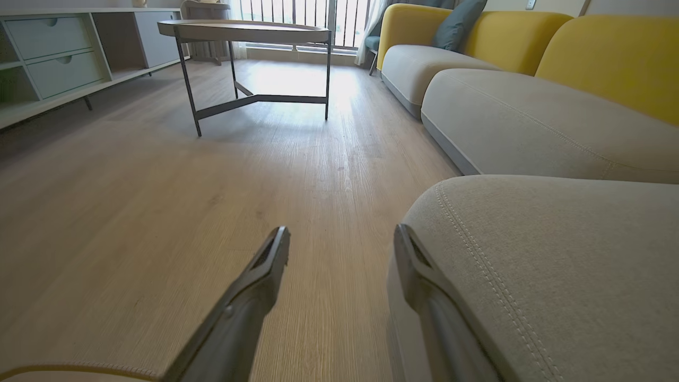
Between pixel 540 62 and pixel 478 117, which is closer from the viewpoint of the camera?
pixel 478 117

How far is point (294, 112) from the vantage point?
1624mm

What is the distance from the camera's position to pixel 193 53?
2.873 meters

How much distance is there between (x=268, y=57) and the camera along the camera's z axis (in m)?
3.222

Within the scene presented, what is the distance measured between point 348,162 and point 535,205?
2.853ft

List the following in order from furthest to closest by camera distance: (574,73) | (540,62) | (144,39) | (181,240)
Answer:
(144,39) → (540,62) → (574,73) → (181,240)

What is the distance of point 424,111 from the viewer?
1434 mm

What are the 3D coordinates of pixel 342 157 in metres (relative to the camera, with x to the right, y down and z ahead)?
(0.016, -0.145, 1.166)

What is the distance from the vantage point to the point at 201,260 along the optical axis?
0.653 m

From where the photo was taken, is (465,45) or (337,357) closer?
(337,357)

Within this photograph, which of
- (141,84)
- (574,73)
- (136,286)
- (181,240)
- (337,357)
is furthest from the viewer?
(141,84)

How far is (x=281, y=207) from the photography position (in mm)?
852

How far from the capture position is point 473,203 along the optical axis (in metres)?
0.315

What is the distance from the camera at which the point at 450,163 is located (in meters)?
1.177

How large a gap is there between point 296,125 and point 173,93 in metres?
1.046

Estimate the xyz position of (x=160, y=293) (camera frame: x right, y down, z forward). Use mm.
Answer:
(-392, 227, 572)

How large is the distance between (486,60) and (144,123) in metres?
2.142

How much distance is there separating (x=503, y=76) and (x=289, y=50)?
269.7 centimetres

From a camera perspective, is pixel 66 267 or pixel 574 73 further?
pixel 574 73

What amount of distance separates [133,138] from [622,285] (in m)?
1.591

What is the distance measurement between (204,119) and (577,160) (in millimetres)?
1575

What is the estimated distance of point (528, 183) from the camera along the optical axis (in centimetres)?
33.9

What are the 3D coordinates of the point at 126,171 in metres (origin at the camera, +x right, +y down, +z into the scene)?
(-0.802, -0.072, 0.975)
